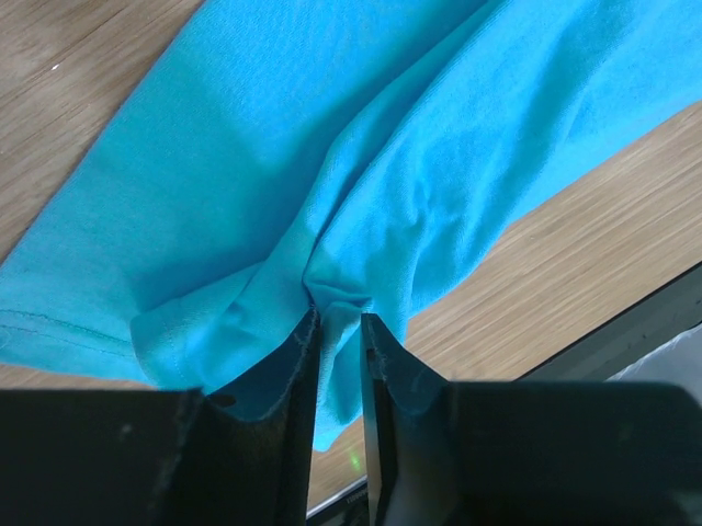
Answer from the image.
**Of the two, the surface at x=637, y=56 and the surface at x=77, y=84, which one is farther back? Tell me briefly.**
The surface at x=637, y=56, by depth.

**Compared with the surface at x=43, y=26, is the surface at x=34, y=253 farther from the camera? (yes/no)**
Yes

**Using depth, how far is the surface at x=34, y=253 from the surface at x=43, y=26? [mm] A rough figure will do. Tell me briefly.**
It's about 67 millimetres.

